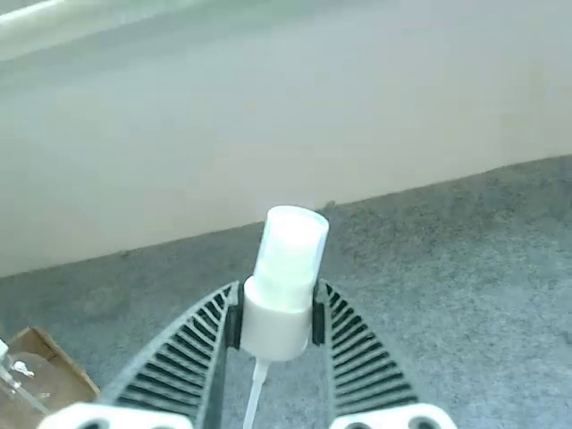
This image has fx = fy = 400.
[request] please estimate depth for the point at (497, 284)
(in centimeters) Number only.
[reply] 34.0
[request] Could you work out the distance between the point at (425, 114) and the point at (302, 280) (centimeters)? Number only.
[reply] 34.3
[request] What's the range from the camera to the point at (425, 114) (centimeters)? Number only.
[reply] 41.5
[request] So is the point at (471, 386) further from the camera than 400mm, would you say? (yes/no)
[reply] no
